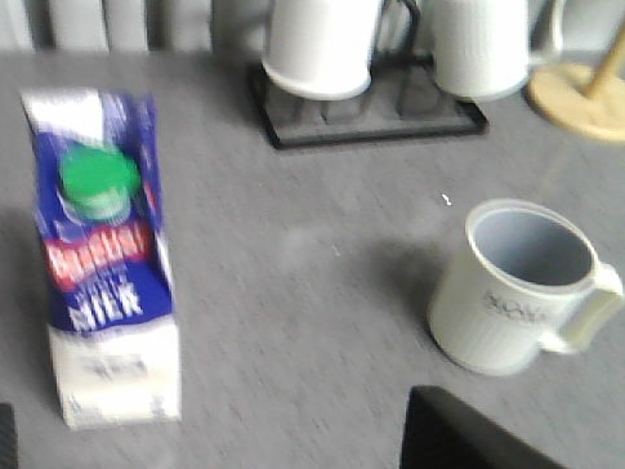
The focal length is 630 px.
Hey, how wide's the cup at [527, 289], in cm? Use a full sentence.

The width of the cup at [527, 289] is 11.5 cm.

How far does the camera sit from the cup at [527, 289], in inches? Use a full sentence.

The camera is separated from the cup at [527, 289] by 15.7 in.

